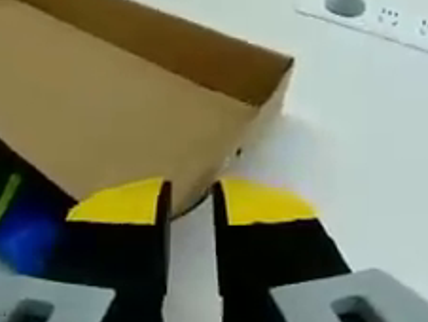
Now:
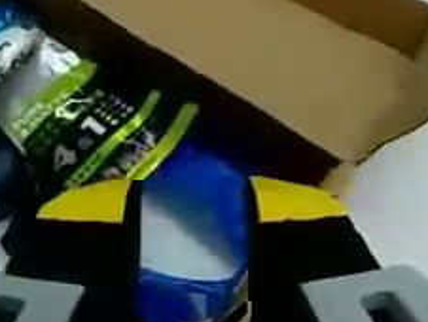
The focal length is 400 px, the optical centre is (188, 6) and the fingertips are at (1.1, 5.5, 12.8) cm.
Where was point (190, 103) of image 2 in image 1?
[15, 175]
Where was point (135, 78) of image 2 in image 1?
out of view
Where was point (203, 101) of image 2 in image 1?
[24, 174]
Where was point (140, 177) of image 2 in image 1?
out of view
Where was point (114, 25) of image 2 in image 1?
out of view
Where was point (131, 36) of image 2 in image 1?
out of view
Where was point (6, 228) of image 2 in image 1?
out of view
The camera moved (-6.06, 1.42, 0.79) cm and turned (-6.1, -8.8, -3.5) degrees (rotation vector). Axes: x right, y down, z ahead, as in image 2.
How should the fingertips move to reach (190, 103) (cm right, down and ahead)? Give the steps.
Match in image 1: (15, 175)
Lens distortion: too large to triangulate
Depth by eye ≈ 18.2 cm
Right of the camera = (x - centre x) × depth / focal length = (190 - 188) × 18.2 / 400 = 0.1 cm
Down from the camera = (y - centre y) × depth / focal length = (103 - 6) × 18.2 / 400 = 4.4 cm
Offset = (right, down, depth) - fingertips = (0.1, 4.4, 18.2) - (1.1, 5.5, 12.8) = (-1.0, -1.1, 5.4) cm
Between the fingers? no
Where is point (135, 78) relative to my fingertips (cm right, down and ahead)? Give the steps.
Match in image 1: out of view, so can't triangulate
Depth by eye ≈ 20.9 cm
Right of the camera = (x - centre x) × depth / focal length = (135 - 188) × 20.9 / 400 = -2.8 cm
Down from the camera = (y - centre y) × depth / focal length = (78 - 6) × 20.9 / 400 = 3.8 cm
Offset = (right, down, depth) - fingertips = (-2.8, 3.8, 20.9) - (1.1, 5.5, 12.8) = (-3.9, -1.7, 8.1) cm
Between the fingers? no
